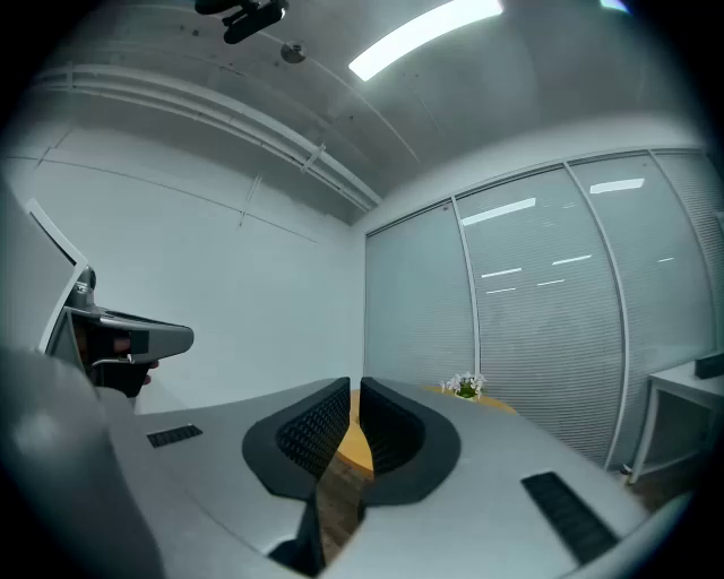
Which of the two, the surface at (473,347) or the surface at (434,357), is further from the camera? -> surface at (434,357)
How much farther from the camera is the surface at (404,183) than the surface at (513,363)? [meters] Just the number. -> 0.88
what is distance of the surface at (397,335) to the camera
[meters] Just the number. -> 1.46
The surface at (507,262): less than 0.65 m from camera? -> No.
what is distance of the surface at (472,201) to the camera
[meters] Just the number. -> 1.22
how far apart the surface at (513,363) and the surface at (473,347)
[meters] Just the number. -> 0.29
